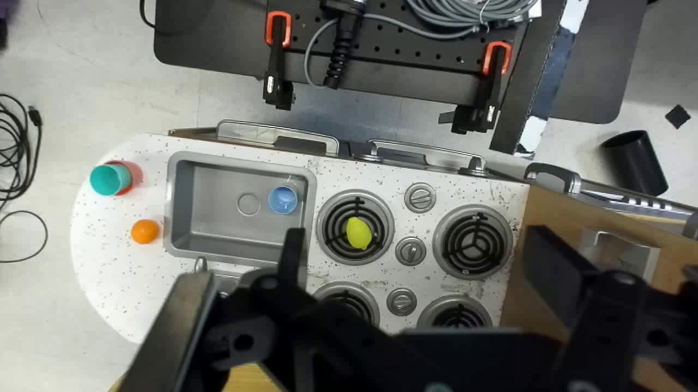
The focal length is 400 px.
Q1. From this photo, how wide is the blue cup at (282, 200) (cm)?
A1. 4.8

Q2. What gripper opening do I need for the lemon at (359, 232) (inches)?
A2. 1.8

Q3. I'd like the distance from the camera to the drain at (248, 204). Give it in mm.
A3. 739

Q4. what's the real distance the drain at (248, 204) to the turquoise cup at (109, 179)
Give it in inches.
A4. 8.9

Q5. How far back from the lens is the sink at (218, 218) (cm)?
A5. 74.2

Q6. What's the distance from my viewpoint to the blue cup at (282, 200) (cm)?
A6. 66.6

